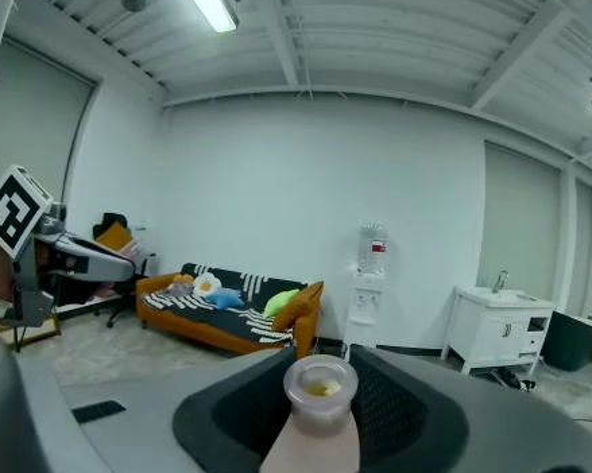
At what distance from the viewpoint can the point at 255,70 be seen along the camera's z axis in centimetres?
199.8

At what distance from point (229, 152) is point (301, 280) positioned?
5.485 feet

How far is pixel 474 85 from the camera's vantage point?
4.616 feet

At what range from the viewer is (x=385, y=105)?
6.324 feet

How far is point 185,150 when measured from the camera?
2.423 metres

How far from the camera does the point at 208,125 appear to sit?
2366mm

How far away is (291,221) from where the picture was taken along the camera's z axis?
2.101 meters

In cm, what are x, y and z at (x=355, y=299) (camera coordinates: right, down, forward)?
(51.3, 56.0, 167.8)

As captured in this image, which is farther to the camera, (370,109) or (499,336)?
(370,109)

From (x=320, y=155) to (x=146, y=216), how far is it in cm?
241.4

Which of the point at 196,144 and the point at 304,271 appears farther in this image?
the point at 196,144

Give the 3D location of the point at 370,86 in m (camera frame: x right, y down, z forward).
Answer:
(0.738, -1.611, 1.798)

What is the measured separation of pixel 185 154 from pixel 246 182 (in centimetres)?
100.9

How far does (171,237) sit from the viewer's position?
95.27 inches

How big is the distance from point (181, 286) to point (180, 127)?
207.6 centimetres

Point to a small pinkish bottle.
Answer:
(314, 450)

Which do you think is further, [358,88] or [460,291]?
[358,88]

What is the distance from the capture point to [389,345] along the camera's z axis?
1.858m
